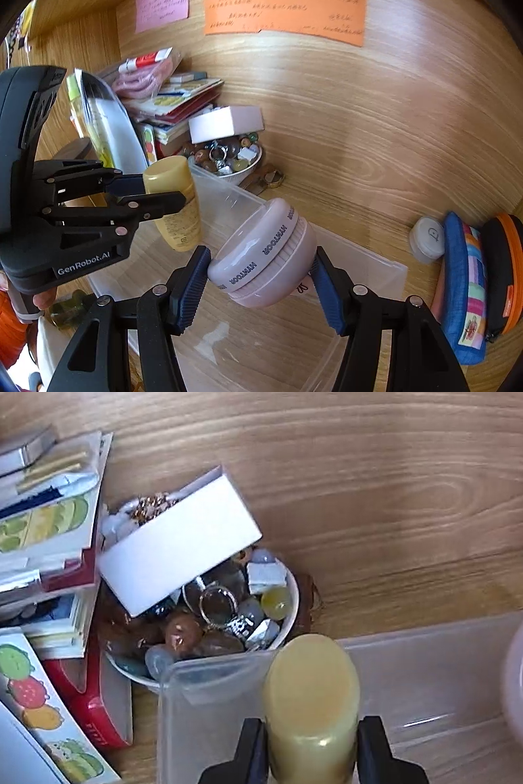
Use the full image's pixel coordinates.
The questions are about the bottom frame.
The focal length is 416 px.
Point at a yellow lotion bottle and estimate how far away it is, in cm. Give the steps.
Pixel: (310, 729)
Opposite edges: (268, 750), (357, 750)
Size in pixels = 357 - 268 = 89 px
True size ~ 2.2 cm
Distance from the camera = focal length * true size / size in pixels = 416 * 2.2 / 89 = 10.3 cm
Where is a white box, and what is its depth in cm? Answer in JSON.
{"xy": [179, 541], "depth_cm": 17.1}
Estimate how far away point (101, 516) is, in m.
0.19
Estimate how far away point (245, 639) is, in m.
0.20
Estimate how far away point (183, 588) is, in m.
0.20
